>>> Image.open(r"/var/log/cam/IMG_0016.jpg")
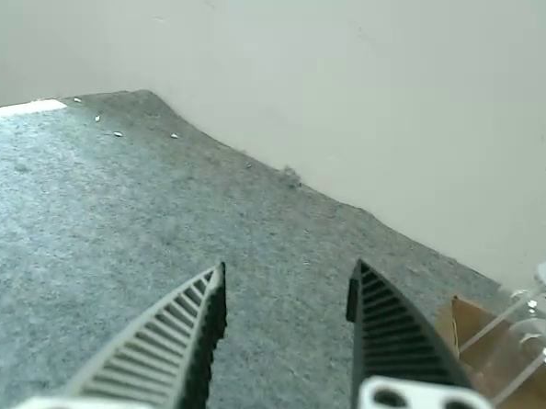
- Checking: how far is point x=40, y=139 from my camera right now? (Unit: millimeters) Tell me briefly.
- Estimated at 422 mm.
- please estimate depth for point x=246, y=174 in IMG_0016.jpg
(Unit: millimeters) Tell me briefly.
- Maybe 487 mm.
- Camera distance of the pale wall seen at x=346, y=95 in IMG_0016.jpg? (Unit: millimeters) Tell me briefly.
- 454 mm.
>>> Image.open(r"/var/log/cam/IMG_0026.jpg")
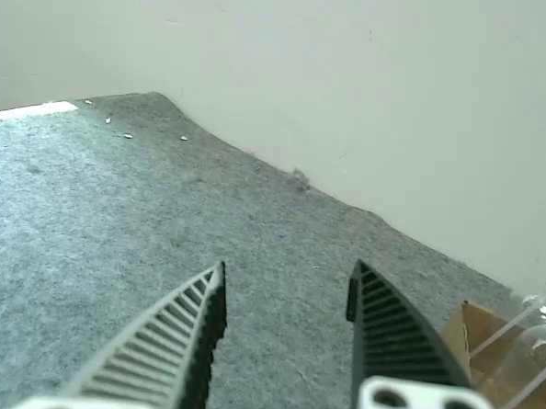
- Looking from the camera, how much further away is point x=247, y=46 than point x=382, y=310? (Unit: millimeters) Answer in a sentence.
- The gap is 386 mm.
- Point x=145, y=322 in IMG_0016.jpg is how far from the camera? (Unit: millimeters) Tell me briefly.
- Around 97 mm.
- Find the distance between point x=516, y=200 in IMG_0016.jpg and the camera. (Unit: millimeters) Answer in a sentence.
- I'd say 418 mm.
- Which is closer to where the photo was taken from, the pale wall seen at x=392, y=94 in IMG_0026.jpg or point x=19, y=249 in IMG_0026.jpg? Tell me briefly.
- Point x=19, y=249 in IMG_0026.jpg, by the look of it.
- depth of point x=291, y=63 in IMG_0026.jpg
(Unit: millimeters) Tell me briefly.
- Approximately 475 mm.
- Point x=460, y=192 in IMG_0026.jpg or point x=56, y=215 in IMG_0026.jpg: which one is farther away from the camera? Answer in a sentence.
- Point x=460, y=192 in IMG_0026.jpg lies farther out.
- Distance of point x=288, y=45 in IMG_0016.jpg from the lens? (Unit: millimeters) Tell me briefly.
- Looks like 464 mm.
